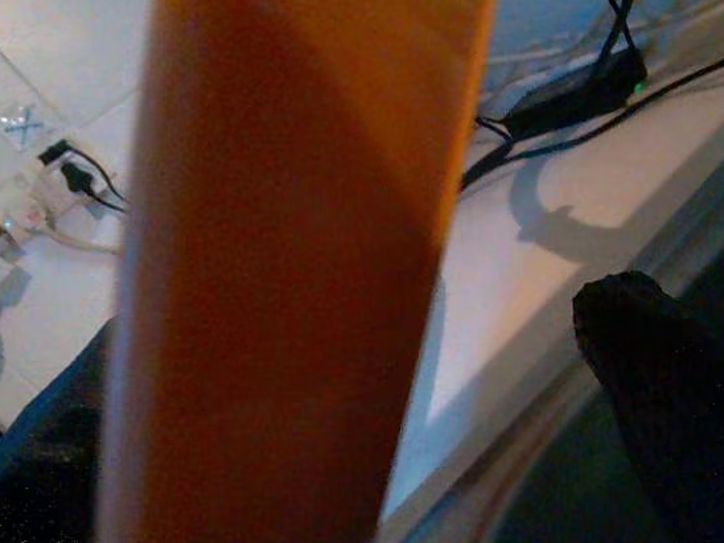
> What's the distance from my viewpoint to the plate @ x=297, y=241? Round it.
Along the camera's viewing axis, the plate @ x=297, y=241 is 0.05m out.
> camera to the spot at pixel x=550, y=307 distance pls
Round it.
The distance between the camera and the spot at pixel x=550, y=307 comes out to 0.30m.
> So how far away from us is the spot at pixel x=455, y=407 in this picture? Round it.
The image puts the spot at pixel x=455, y=407 at a depth of 0.28m.
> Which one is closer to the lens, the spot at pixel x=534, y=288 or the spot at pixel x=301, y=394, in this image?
Of the spot at pixel x=301, y=394 and the spot at pixel x=534, y=288, the one nearer the lens is the spot at pixel x=301, y=394.
